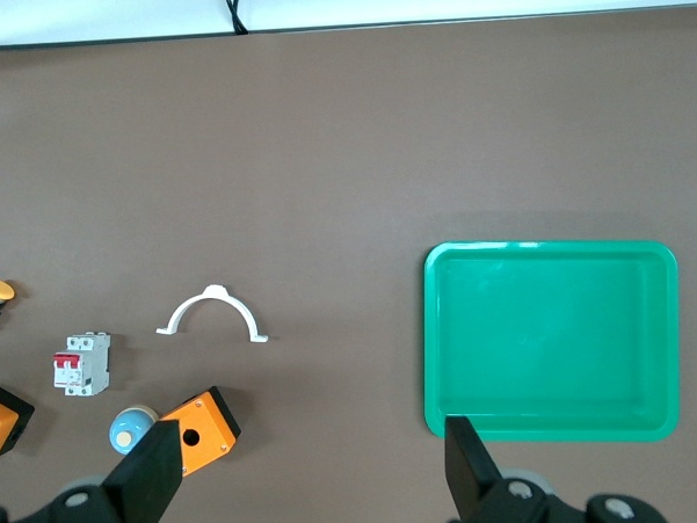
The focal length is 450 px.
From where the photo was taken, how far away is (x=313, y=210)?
62.5cm

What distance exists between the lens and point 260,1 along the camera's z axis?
62.0 centimetres

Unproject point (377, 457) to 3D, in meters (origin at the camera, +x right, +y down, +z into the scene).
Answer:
(0.040, 0.272, 0.620)

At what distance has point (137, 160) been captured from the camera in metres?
0.63

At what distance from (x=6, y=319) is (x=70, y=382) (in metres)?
0.17

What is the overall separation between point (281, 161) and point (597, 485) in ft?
2.05

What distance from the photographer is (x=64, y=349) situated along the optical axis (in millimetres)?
627

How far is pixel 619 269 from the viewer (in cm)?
61.9

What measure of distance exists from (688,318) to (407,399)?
401 millimetres

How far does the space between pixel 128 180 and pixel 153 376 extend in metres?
0.28

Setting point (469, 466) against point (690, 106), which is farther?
point (690, 106)

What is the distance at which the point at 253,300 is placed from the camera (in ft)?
2.05

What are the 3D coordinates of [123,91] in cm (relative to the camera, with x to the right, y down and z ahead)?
(-32.0, -24.3, 63.0)

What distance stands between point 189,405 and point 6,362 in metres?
0.30

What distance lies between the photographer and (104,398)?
626 millimetres

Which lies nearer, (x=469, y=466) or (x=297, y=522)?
(x=469, y=466)

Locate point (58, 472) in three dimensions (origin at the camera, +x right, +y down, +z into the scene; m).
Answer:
(-0.412, 0.300, 0.625)

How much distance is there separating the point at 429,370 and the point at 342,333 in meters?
0.13

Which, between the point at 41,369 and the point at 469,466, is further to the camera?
the point at 41,369

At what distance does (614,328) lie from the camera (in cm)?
61.9

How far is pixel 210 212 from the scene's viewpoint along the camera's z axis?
627mm
